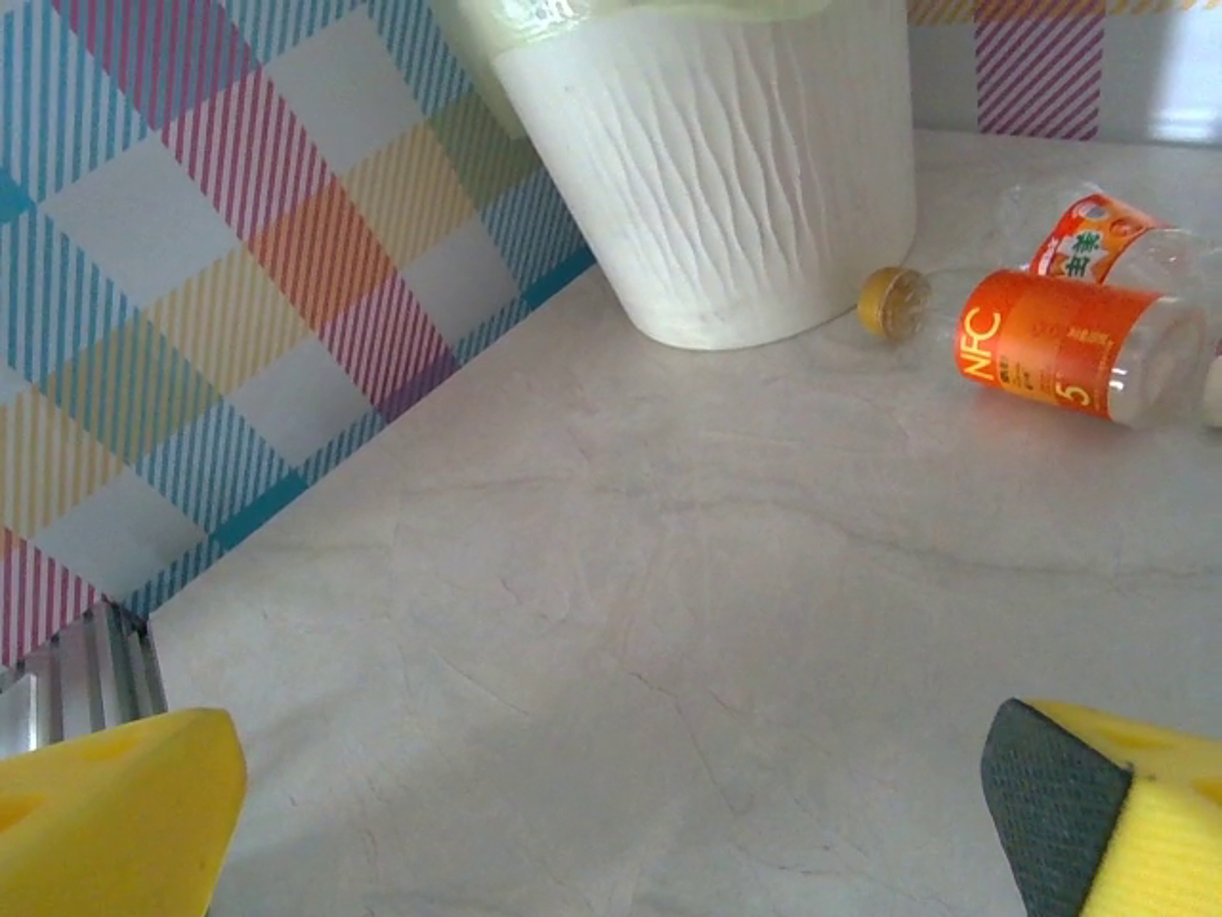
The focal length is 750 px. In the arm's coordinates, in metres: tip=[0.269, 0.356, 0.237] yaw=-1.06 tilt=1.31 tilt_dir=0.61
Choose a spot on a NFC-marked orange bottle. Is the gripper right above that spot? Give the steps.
NFC-marked orange bottle: pixel (1127, 358)
Going straight down, the gripper lands: below the picture
Gap right in the picture ≈ 0.172 m
Gap up in the picture ≈ 0.217 m
Picture right, in the arm's axes = (cos(yaw), sin(yaw)) = (cos(-1.06), sin(-1.06)) = (0.489, -0.872)
Picture up, in the arm's axes = (-sin(yaw), cos(yaw)) = (0.872, 0.489)
Move = gap right × picture right + gap up × picture up = 0.172 × (0.489, -0.872) + 0.217 × (0.872, 0.489) = (0.273, -0.044) m
New position = tip + move = (0.269, 0.356) + (0.273, -0.044) = (0.542, 0.312) m
Distance to move = √(0.273² + (-0.044)²) = 0.277 m
Lined up (within 0.02 m)? 0.277 ≥ 0.02, so no
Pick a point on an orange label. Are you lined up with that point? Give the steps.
Orange label: pixel (1041, 339)
Going straight down, the gripper lands: below the picture
Gap right in the picture ≈ 0.149 m
Gap up in the picture ≈ 0.243 m
Picture right, in the arm's axes = (cos(yaw), sin(yaw)) = (cos(-1.06), sin(-1.06)) = (0.489, -0.872)
Picture up, in the arm's axes = (-sin(yaw), cos(yaw)) = (0.872, 0.489)
Move = gap right × picture right + gap up × picture up = 0.149 × (0.489, -0.872) + 0.243 × (0.872, 0.489) = (0.285, -0.011) m
New position = tip + move = (0.269, 0.356) + (0.285, -0.011) = (0.554, 0.345) m
Distance to move = √(0.285² + (-0.011)²) = 0.285 m
Lined up (within 0.02 m)? 0.285 ≥ 0.02, so no
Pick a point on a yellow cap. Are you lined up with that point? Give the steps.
Yellow cap: pixel (888, 304)
Going straight down, the gripper lands: below the picture
Gap right in the picture ≈ 0.101 m
Gap up in the picture ≈ 0.325 m
Picture right, in the arm's axes = (cos(yaw), sin(yaw)) = (cos(-1.06), sin(-1.06)) = (0.489, -0.872)
Picture up, in the arm's axes = (-sin(yaw), cos(yaw)) = (0.872, 0.489)
Move = gap right × picture right + gap up × picture up = 0.101 × (0.489, -0.872) + 0.325 × (0.872, 0.489) = (0.333, 0.071) m
New position = tip + move = (0.269, 0.356) + (0.333, 0.071) = (0.602, 0.427) m
Distance to move = √(0.333² + 0.071²) = 0.340 m
Lined up (within 0.02 m)? 0.340 ≥ 0.02, so no
